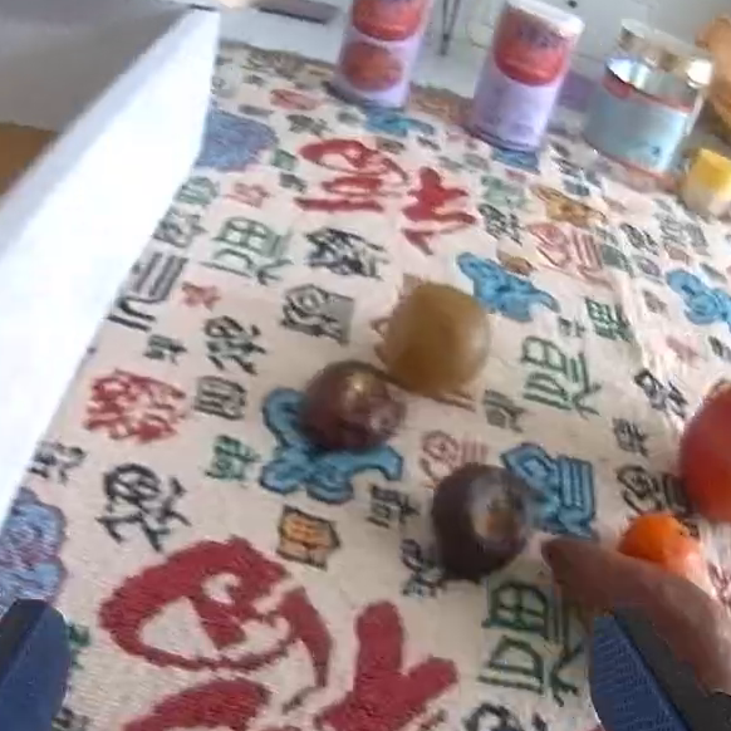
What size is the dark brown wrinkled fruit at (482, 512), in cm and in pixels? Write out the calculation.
Actual size: about 4.1 cm
Endpoints: (482, 465), (482, 578)
Size in the image = 578 - 465 = 113 px
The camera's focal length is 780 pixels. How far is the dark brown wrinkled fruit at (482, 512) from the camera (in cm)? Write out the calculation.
Depth = focal length * actual size / size in the image = 780 * 4.1 / 113 = 28.3 cm
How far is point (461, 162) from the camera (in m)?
0.55
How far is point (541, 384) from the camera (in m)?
0.38
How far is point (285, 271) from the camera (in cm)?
39.7
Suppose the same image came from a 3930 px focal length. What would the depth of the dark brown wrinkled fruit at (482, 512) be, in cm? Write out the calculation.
Depth = focal length * actual size / size in the image = 3930 * 4.1 / 113 = 142.6 cm
